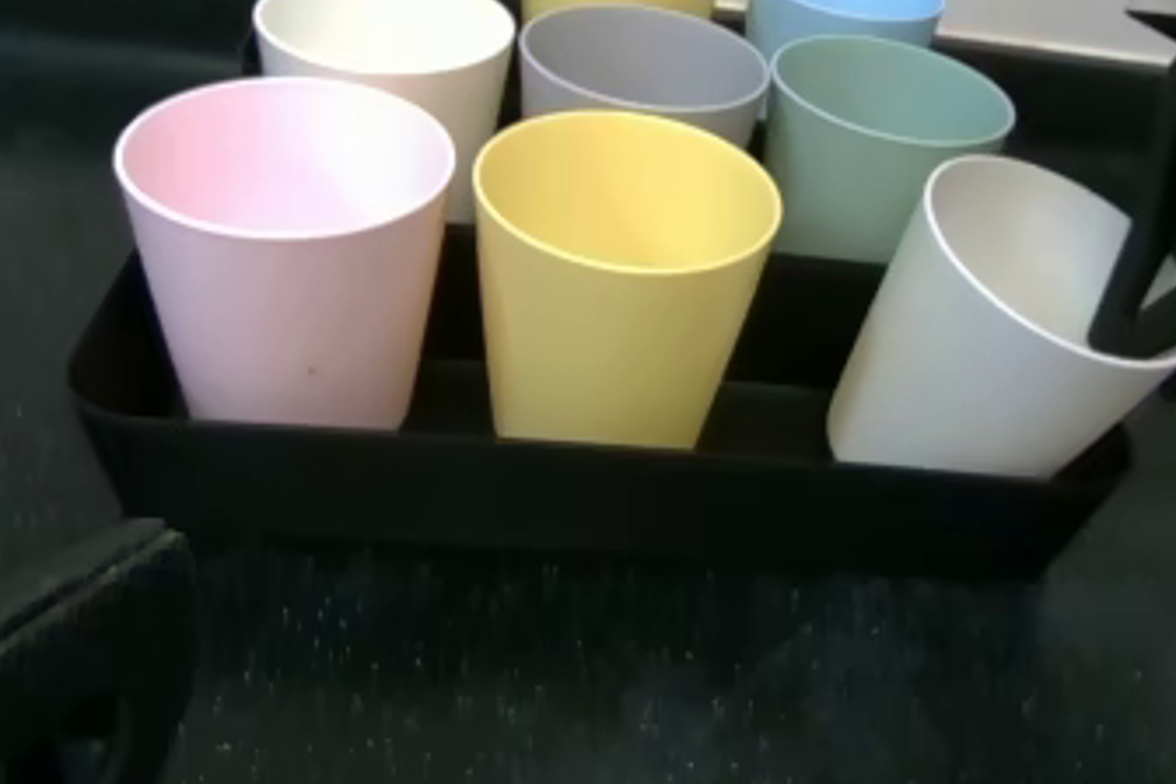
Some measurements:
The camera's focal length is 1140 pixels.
Query: Were the white cup near (974, 390) and the pink cup near (285, 173) swapped, would the camera then see the pink cup near (285, 173) to the left or right of the white cup near (974, 390)?
(A) right
(B) left
Result: (A) right
Query: If this image were mirrored left-to-right, would the green cup near (915, 89) then be to the left or right of the yellow cup near (624, 208)?
(A) right
(B) left
Result: (B) left
Query: Hit the green cup near (915, 89) sideways toward the nearest side edge of the frame. Which way is that, right or left?
(A) right
(B) left
Result: (A) right
Query: Suppose a toss meant for the white cup near (974, 390) hit the yellow cup near (624, 208) instead. Did it go wide to the left or right of the target, as seen by the camera?
(A) right
(B) left
Result: (B) left
